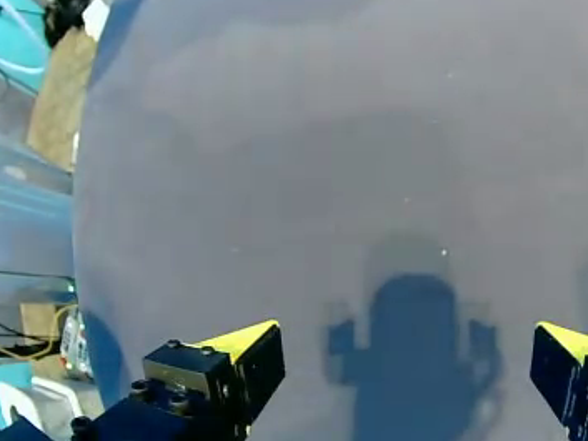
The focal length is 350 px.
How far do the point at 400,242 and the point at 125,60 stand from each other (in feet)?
1.313

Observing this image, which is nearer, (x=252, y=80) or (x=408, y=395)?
(x=408, y=395)

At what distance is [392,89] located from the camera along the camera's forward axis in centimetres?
26.9

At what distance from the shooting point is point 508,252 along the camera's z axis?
22.3 cm

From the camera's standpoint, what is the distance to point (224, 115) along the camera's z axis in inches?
12.50

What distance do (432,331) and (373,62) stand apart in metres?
0.229

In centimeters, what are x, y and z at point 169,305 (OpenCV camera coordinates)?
(-12.2, 7.8, 31.1)

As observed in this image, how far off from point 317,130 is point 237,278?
139mm

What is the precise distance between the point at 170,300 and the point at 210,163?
0.423 ft

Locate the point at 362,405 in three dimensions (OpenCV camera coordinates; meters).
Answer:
(0.044, 0.145, 0.245)

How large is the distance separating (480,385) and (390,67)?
272mm

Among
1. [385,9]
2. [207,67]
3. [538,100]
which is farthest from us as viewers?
[207,67]

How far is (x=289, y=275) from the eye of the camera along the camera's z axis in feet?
0.905

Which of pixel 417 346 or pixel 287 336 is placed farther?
pixel 287 336

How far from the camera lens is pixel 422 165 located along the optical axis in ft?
0.829

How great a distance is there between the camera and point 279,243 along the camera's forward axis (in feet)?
0.924

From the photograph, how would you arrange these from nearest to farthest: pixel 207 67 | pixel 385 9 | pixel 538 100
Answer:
1. pixel 538 100
2. pixel 385 9
3. pixel 207 67

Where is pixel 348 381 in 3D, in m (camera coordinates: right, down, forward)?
(0.035, 0.125, 0.250)

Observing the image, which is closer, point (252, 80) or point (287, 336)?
point (287, 336)

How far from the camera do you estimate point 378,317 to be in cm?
24.9

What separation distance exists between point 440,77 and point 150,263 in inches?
12.38

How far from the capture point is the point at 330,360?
0.257 metres

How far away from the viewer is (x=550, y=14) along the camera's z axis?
229 mm
